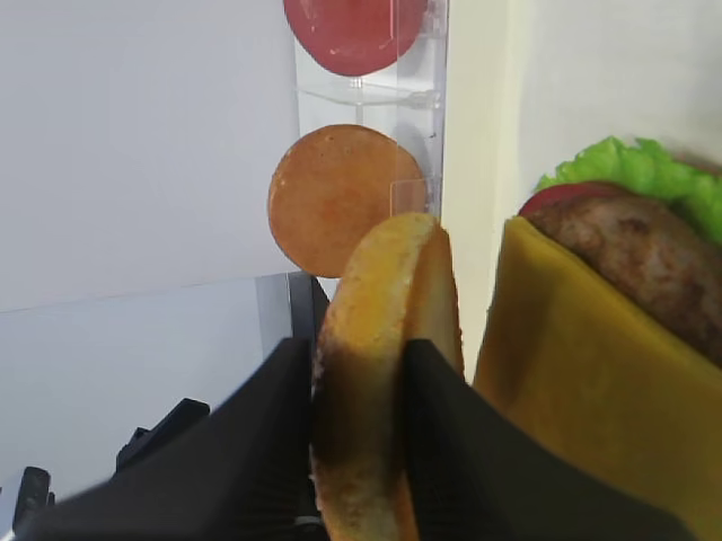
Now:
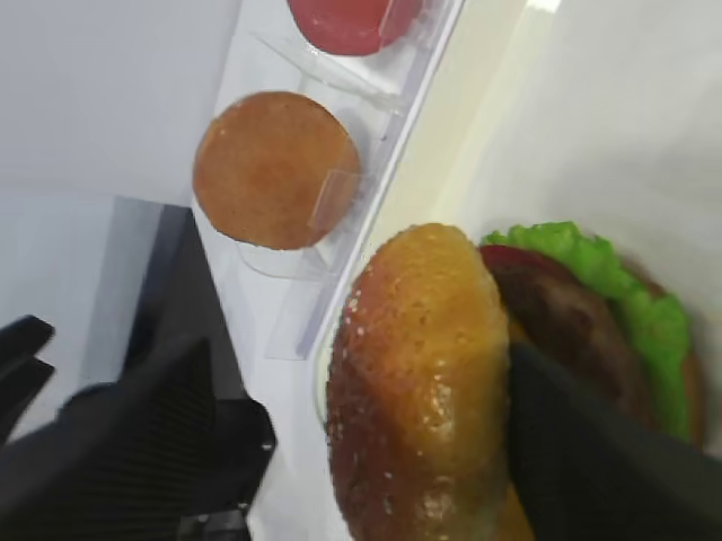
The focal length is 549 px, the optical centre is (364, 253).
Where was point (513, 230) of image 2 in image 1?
[561, 168]
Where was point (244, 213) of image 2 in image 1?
[326, 250]
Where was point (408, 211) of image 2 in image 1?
[471, 193]
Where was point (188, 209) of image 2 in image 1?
hidden
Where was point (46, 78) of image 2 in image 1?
[160, 196]
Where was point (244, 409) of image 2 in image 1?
hidden
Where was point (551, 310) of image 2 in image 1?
[603, 231]
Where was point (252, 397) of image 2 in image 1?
hidden
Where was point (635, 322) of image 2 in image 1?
[705, 213]
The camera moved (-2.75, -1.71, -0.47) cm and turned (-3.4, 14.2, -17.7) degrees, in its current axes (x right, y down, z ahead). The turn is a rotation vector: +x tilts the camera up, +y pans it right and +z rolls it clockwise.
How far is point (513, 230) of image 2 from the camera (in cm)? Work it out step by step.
In image 1: (561, 168)
Lens distortion: small
With the camera's turn undone = (561, 168) rotated by (3.4, -14.2, 17.7) degrees = (440, 181)
Shift in x = 440 − 513 = -73 px
Pixels from centre = 440 − 364 = 76 px
Depth = (focal length × move right − pixels from centre × move ahead) / shift = (549 × (-2.75) − 76 × (-0.47)) / (-73) = (-1509.75 − (-35.72)) / (-73) = -1474.03 / (-73) = 20.2 cm
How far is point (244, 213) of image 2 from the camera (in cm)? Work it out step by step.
In image 1: (326, 250)
Lens distortion: small
With the camera's turn undone = (326, 250) rotated by (3.4, -14.2, 17.7) degrees = (194, 183)
Shift in x = 194 − 244 = -50 px
Pixels from centre = 194 − 364 = -170 px
Depth = (focal length × move right − pixels from centre × move ahead) / shift = (549 × (-2.75) − (-170) × (-0.47)) / (-50) = (-1509.75 − 79.9) / (-50) = -1589.65 / (-50) = 31.8 cm
